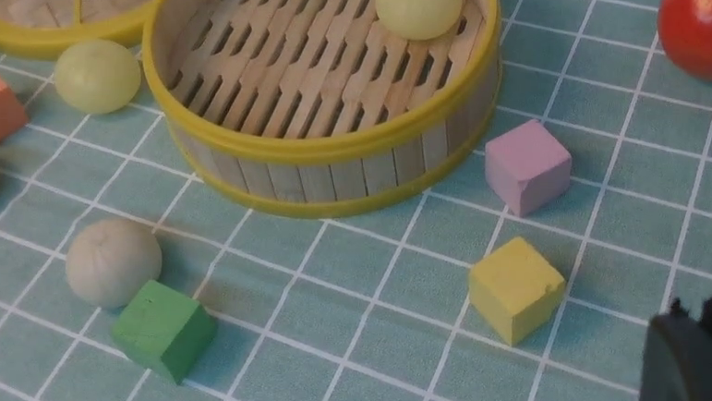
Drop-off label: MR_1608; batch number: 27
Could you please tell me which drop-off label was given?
The label is MR_1608.
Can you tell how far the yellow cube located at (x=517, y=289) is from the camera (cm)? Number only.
42.0
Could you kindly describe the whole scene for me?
A round wooden basket with yellow rims sits on a blue-green surface marked with white grid lines, with part of a similar one at the top left. Pink, yellow and green blocks are spread around it, along with a whitish round object and pale yellow-green rounded objects. Part of a shiny red object is visible at the top right, and something dark shows at the lower right edge.
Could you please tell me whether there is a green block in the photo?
Yes, there is a green block in the photo.
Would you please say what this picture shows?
The picture shows round steamer-like baskets, coloured blocks and several rounded objects on a surface with a grid pattern.
